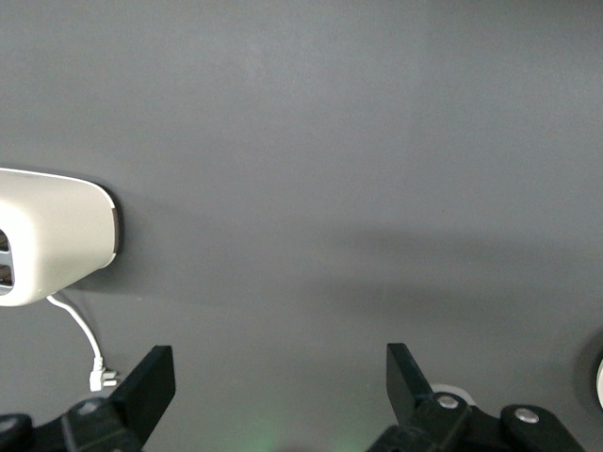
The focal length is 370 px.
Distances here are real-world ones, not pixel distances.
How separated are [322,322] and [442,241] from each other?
21.1 centimetres

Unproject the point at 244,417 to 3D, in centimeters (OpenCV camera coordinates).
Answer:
(-10.2, 31.8, 61.5)

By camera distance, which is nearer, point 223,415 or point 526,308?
point 526,308

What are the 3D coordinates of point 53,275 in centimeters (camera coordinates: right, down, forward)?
(-29.3, 5.3, 42.3)

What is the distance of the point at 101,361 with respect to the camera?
0.607 m

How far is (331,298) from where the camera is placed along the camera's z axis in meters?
0.541

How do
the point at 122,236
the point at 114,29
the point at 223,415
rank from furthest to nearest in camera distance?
the point at 223,415
the point at 122,236
the point at 114,29

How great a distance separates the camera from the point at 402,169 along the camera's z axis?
48.2 cm

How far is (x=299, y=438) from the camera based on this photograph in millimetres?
613

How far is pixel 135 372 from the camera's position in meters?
0.125

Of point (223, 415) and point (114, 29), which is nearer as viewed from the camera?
point (114, 29)

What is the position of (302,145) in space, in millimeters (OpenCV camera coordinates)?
(-2, -113, 488)

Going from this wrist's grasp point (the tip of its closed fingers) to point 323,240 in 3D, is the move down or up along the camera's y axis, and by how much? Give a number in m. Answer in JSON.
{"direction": "up", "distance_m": 0.047}

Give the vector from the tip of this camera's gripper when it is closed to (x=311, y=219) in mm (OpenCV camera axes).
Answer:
(20, -76, 349)

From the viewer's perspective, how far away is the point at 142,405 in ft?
0.404

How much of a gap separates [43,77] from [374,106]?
1.492ft

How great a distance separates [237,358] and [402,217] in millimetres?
339

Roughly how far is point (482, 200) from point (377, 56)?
23.0 centimetres

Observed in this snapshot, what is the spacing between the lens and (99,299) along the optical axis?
1.918 feet

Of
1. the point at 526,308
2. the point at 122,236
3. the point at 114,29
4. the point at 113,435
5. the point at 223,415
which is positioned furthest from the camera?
the point at 223,415

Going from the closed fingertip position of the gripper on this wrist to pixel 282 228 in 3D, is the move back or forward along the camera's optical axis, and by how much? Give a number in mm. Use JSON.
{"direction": "forward", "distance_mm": 357}

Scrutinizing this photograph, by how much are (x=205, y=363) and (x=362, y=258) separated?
31.0 cm

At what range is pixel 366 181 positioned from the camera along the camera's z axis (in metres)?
0.491

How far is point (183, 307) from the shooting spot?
571 mm

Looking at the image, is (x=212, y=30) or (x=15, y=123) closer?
(x=212, y=30)

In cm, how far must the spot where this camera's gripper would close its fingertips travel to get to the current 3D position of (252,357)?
44.7

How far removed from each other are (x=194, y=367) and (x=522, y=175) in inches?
22.26
